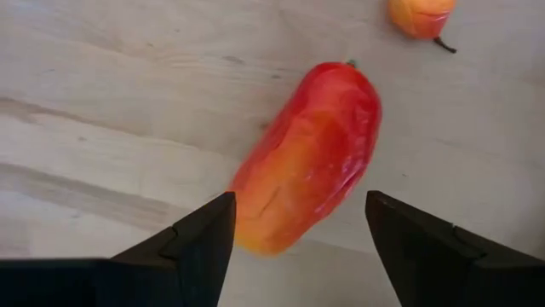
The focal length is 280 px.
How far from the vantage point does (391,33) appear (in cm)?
16.3

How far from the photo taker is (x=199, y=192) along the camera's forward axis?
199 millimetres

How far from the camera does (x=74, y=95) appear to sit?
0.18 meters

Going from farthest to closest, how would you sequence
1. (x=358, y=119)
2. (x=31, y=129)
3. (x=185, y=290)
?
(x=31, y=129), (x=358, y=119), (x=185, y=290)

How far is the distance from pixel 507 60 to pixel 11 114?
1.054ft

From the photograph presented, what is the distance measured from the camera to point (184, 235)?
0.223ft

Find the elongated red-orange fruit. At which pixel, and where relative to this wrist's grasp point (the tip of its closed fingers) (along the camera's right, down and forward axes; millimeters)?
[308,157], offset (7, -17, 28)

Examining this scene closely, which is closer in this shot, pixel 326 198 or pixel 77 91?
pixel 326 198

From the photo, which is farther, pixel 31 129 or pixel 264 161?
pixel 31 129

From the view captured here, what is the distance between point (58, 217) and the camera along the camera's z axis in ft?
0.68

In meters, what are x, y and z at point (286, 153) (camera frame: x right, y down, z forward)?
(0.007, 0.000, 0.138)

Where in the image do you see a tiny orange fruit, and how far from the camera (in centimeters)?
[421,17], 14.5 centimeters

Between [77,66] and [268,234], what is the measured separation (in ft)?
0.52

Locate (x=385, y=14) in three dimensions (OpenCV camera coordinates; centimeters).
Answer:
(6.5, -8.2, 15.9)

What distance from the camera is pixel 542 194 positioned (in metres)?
0.19

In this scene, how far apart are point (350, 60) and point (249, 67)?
0.06 metres

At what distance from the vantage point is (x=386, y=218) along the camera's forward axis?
0.295ft

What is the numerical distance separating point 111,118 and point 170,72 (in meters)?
0.05

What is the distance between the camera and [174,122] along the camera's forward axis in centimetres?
18.2
